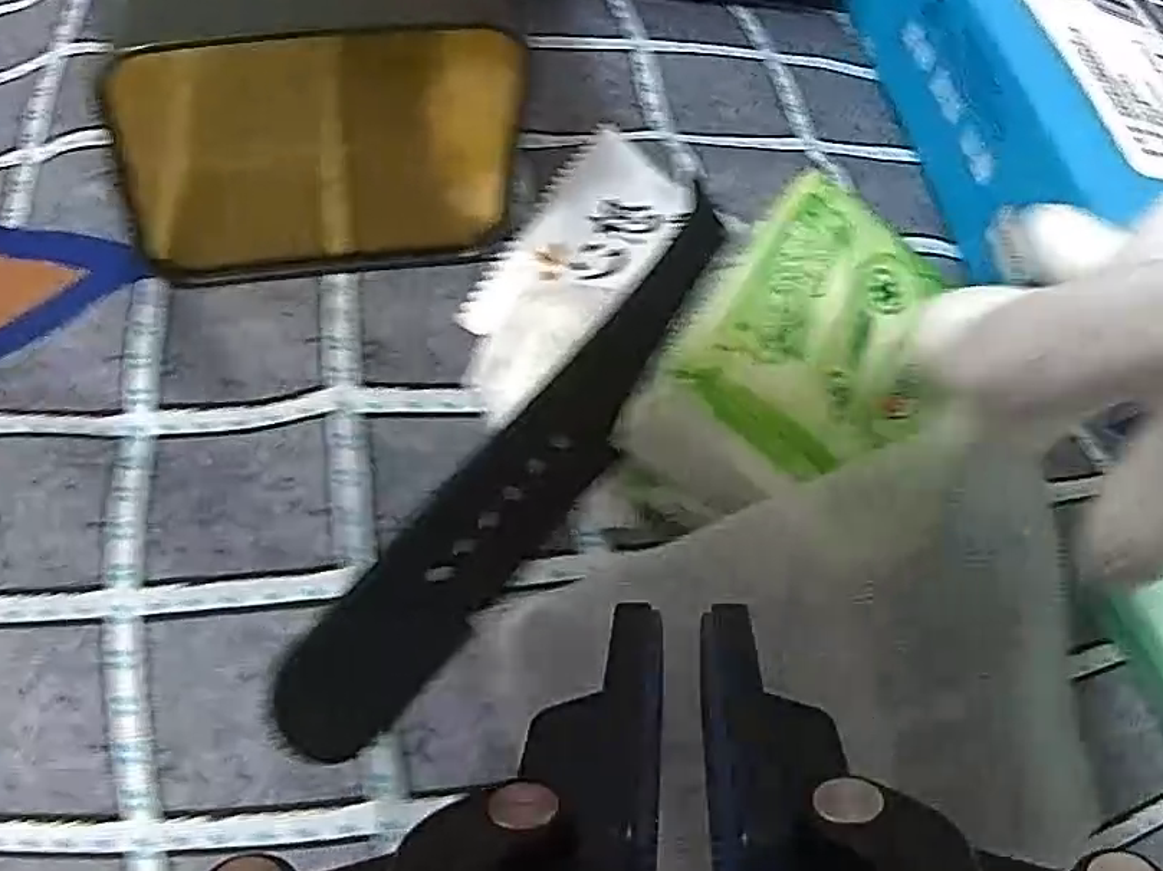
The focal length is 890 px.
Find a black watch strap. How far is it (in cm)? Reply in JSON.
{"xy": [503, 485], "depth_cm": 14.7}
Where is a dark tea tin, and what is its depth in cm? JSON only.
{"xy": [324, 25], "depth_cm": 13.0}
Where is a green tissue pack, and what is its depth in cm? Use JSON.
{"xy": [791, 341], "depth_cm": 15.6}
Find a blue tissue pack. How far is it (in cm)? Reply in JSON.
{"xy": [1064, 82], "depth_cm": 19.8}
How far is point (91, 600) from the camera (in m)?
0.126
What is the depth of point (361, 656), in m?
0.129
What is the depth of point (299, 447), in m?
0.154
